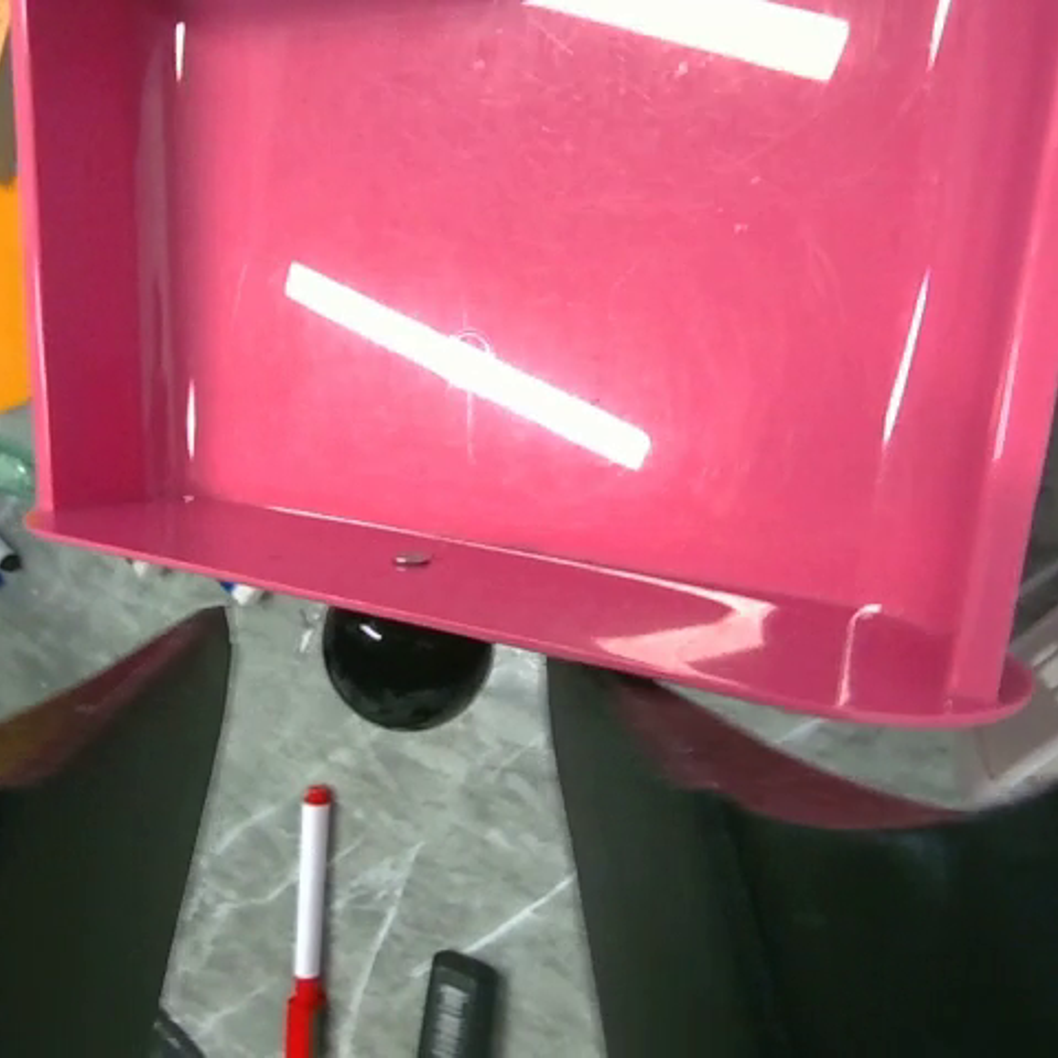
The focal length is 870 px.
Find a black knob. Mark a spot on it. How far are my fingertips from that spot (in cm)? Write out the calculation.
Where the fingertips would meet: at (382, 632), depth ≈ 14.9 cm
Black knob: at (402, 666), depth ≈ 16.3 cm
Forward = object depth - fingertip depth = 16.3 - 14.9 = 1.4 cm
Right of the fingertips ≈ 0.3 cm
Down from the fingertips ≈ 0.8 cm
Total distance = sqrt(forward^2 + right^2 + down^2) = sqrt(1.4^2 + 0.3^2 + 0.8^2) = 1.6 cm
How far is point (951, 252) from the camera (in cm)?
11.6
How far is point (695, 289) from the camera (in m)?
0.137
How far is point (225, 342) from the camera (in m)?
0.191
